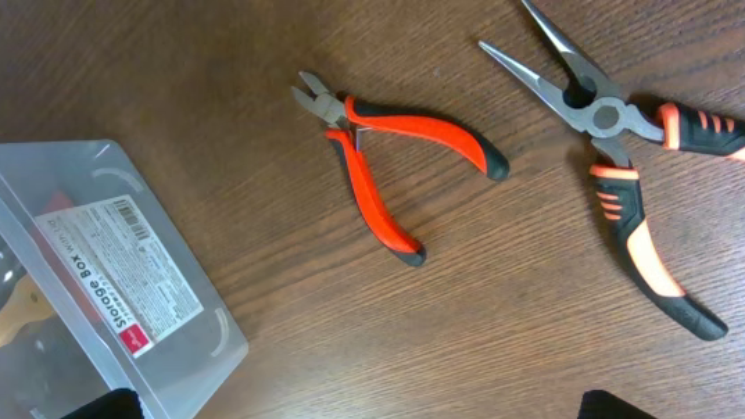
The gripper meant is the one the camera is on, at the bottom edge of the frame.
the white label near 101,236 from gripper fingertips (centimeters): 20.2
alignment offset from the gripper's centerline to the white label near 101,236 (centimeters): 13.7 to the left and 2.2 down
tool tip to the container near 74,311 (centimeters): 17.2
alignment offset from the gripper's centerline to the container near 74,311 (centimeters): 13.2 to the left and 4.1 down
